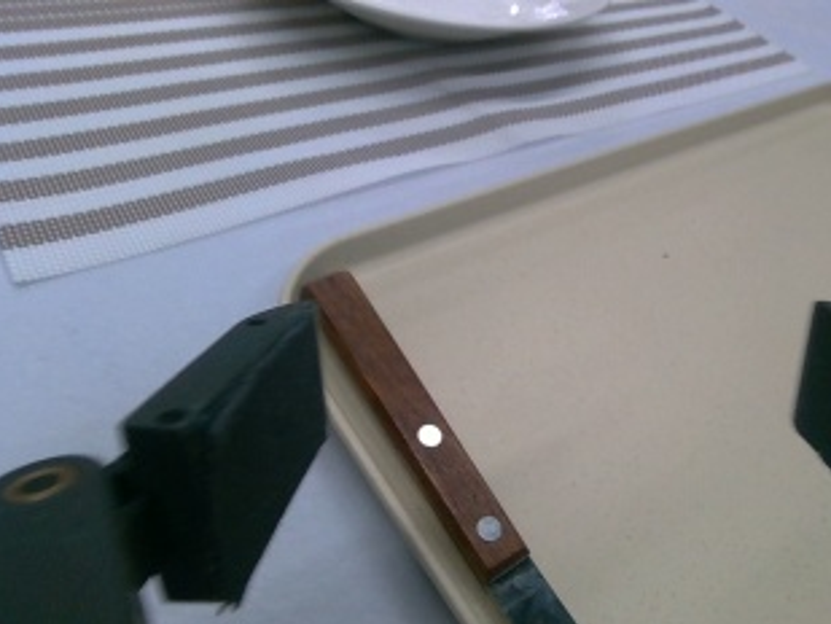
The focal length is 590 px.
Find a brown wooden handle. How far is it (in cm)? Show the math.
Location: (477, 525)
Edges: (391, 437), (436, 408)
Apparent size = √((436 - 391)² + (437 - 408)²) = 54 px
True size ≈ 1.3 cm
Depth = focal length × true size / apparent size = 590 × 1.3 / 54 = 14.2 cm
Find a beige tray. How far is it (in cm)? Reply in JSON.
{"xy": [592, 299], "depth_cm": 20.8}
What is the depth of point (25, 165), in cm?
19.7
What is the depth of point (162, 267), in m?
0.18
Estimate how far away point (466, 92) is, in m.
0.28
